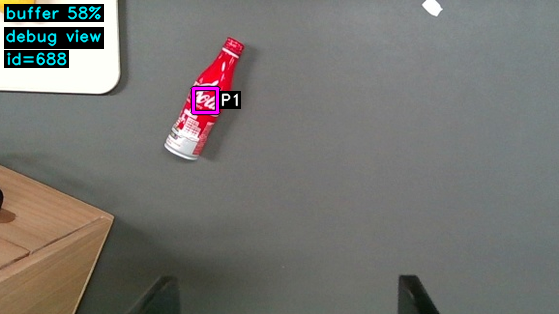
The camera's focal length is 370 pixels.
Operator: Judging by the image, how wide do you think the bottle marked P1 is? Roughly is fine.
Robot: 52 millimetres
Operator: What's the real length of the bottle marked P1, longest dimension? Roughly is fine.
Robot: 189 millimetres
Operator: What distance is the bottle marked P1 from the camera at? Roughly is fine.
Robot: 533 millimetres
